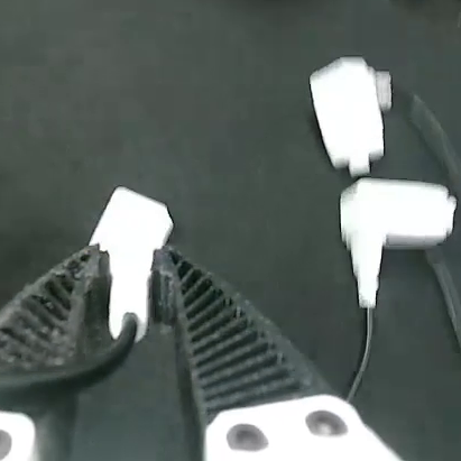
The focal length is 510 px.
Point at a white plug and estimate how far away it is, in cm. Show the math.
Position in the image: (384, 213)
Edge pixels: (344, 242), (439, 242)
Apparent size = 439 - 344 = 95 px
Physical size ≈ 5.2 cm
Depth = focal length · physical size / apparent size = 510 · 5.2 / 95 = 27.9 cm
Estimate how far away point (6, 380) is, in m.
0.079
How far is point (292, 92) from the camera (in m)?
0.333
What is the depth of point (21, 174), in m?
0.288
